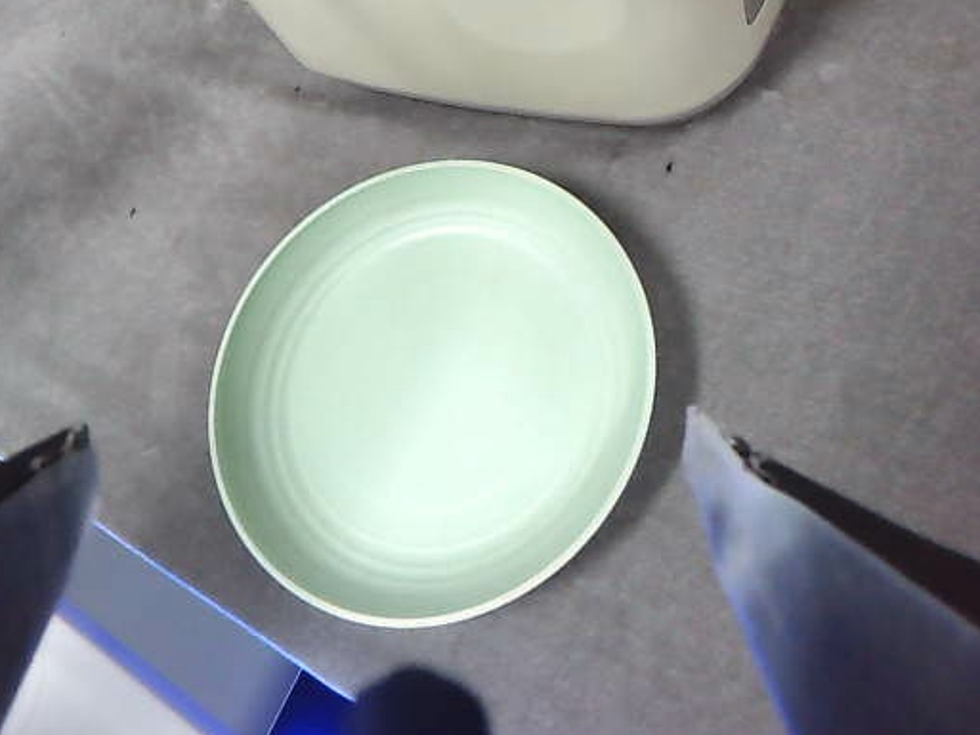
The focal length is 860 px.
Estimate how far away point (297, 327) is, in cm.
41.3
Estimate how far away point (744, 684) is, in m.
0.293
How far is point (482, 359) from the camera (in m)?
0.374
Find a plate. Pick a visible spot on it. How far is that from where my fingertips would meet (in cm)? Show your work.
Where the fingertips would meet: at (400, 447), depth ≈ 13.4 cm
Plate: at (434, 388), depth ≈ 37.8 cm
Forward = object depth − fingertip depth = 37.8 − 13.4 = 24.4 cm
Right of the fingertips ≈ 1.5 cm
Down from the fingertips ≈ 2.1 cm
Straight-line distance = √(forward² + right² + down²) = √(24.4² + 1.5² + 2.1²) = 24.5 cm
